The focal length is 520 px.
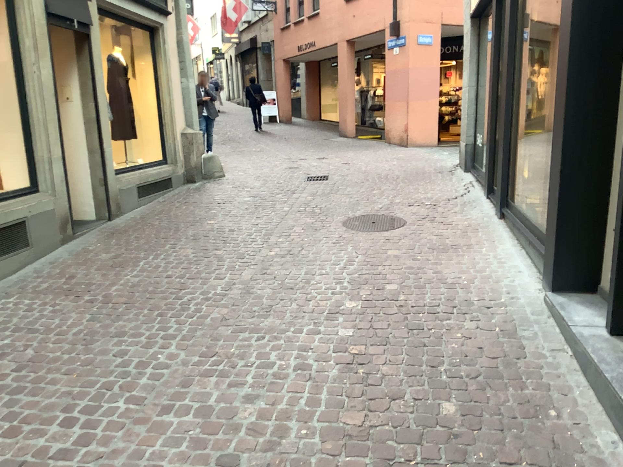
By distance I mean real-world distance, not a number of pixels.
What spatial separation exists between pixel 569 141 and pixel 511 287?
1097 mm

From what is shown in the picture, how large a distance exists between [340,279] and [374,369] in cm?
136

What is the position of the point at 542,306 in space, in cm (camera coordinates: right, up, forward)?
(155, -48, 338)

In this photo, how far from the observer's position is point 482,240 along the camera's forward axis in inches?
187

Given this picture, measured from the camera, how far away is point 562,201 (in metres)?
3.26

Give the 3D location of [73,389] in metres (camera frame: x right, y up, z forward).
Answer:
(-1.25, -0.84, 2.77)

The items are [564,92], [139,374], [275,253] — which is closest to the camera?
[139,374]

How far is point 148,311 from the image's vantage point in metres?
3.72

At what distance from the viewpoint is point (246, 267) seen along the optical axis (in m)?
4.53

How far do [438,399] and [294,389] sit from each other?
73 centimetres

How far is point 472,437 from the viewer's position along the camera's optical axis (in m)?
2.24

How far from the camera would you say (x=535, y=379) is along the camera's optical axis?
262 cm

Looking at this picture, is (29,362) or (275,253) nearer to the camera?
(29,362)

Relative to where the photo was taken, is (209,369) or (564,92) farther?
(564,92)

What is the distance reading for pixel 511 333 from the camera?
3082 millimetres

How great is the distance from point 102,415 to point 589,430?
88.8 inches

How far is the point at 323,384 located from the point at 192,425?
0.70 metres

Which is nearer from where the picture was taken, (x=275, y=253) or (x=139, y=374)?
(x=139, y=374)

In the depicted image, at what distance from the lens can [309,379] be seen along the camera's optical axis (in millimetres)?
2768

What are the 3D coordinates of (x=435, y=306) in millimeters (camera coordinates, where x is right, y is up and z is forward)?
(881, -495, 3508)

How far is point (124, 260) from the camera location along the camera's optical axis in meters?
4.87

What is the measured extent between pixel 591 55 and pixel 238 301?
2810mm

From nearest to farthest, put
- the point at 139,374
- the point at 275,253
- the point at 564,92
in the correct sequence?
the point at 139,374 → the point at 564,92 → the point at 275,253
